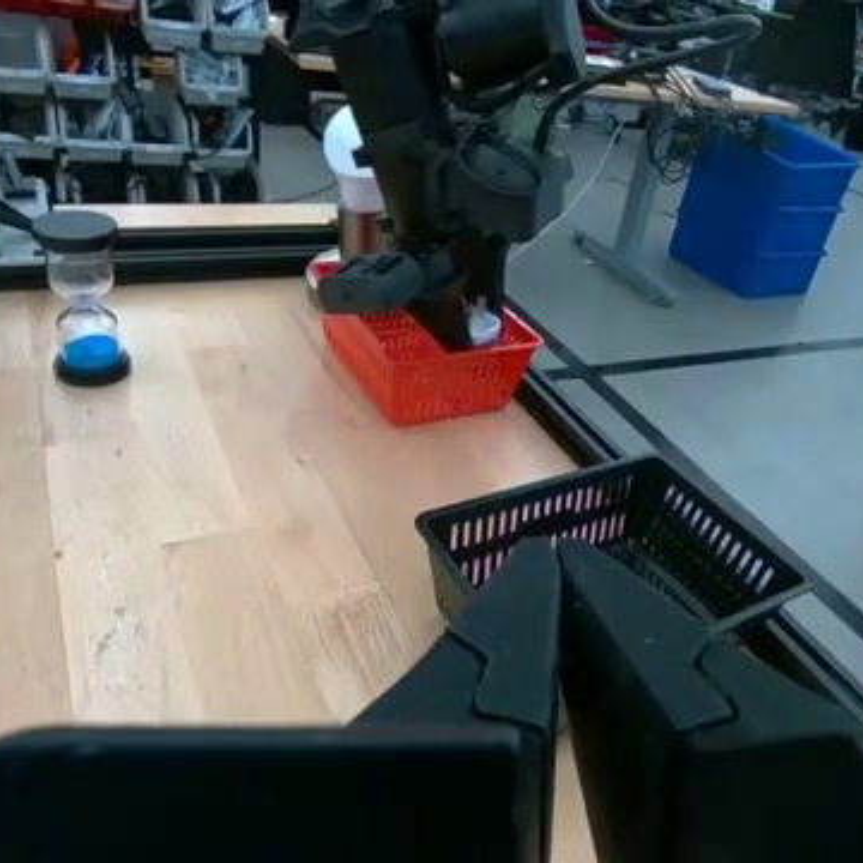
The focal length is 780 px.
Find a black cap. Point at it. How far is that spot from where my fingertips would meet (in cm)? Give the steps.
Where the fingertips would meet: pixel (549, 571), depth ≈ 10.9 cm
Black cap: pixel (75, 231), depth ≈ 45.0 cm
Ahead = object depth - fingertip depth = 45.0 - 10.9 = 34.1 cm
Right of the fingertips ≈ -24.3 cm
Down from the fingertips ≈ -13.9 cm
Total distance = √(ahead² + right² + down²) = √(34.1² + (-24.3)² + (-13.9)²) = 44.1 cm
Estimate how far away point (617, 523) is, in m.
0.42
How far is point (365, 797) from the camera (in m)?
0.04
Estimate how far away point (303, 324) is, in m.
0.60
